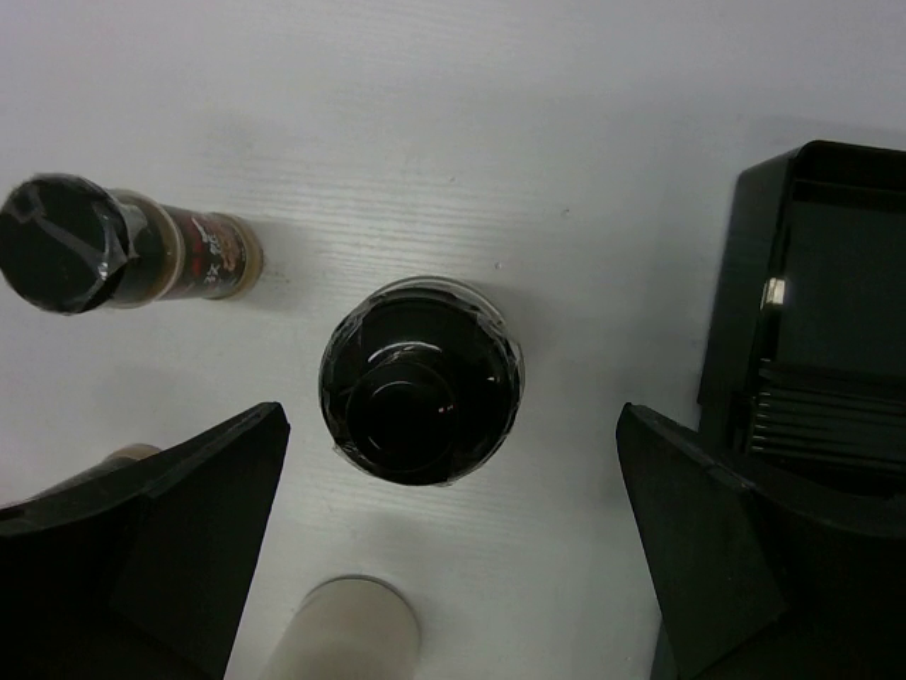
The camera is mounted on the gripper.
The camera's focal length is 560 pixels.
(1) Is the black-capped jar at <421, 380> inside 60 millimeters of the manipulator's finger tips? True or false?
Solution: true
